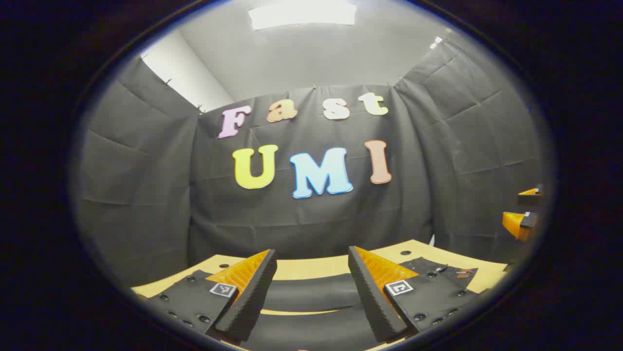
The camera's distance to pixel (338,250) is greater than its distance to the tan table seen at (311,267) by 35 centimeters.
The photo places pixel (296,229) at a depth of 105 centimeters.
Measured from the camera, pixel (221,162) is 123 centimeters away.
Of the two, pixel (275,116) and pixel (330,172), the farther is pixel (275,116).
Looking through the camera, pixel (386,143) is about 114 centimeters away.
